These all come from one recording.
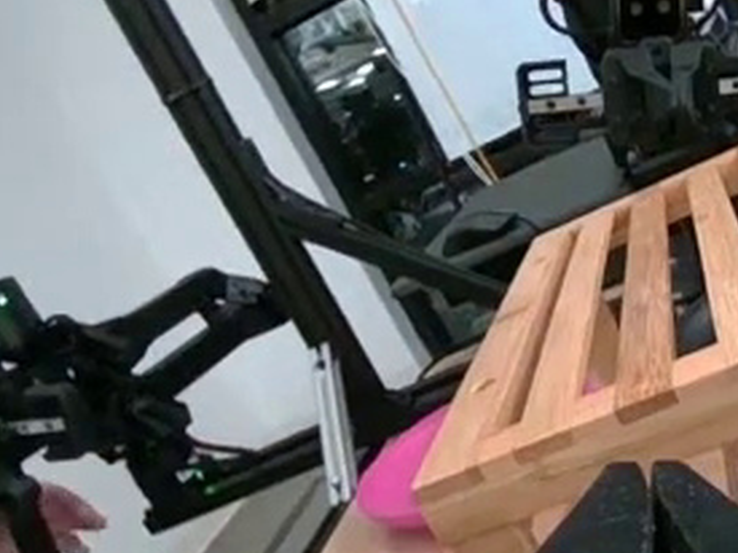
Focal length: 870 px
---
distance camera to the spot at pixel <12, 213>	2.0 m
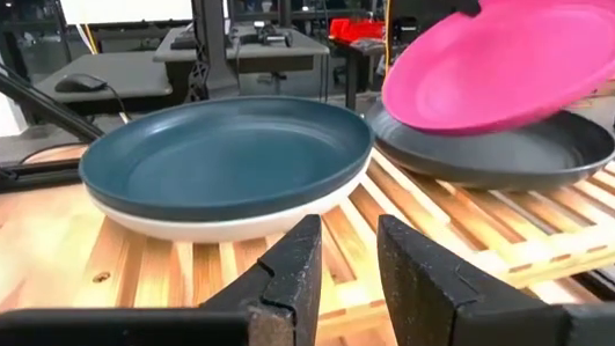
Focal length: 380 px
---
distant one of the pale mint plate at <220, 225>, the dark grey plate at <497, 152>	The dark grey plate
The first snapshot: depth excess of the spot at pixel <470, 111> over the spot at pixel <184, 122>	2.6 m
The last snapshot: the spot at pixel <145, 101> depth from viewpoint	1.0 m
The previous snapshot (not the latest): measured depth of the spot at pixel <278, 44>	3.7 m
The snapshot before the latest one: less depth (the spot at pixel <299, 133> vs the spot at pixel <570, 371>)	The spot at pixel <570, 371>
